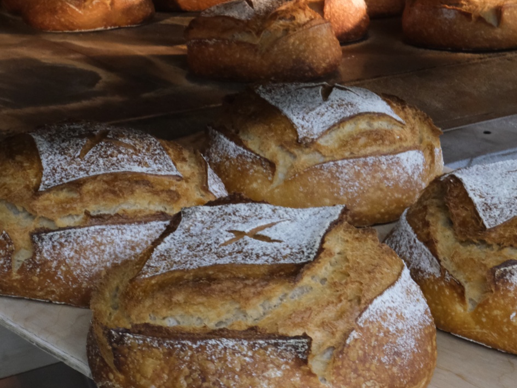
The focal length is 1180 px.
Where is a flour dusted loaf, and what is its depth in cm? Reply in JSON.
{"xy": [324, 149], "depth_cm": 118.5}
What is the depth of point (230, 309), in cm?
89.2
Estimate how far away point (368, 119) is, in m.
1.21
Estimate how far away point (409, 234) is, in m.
1.05
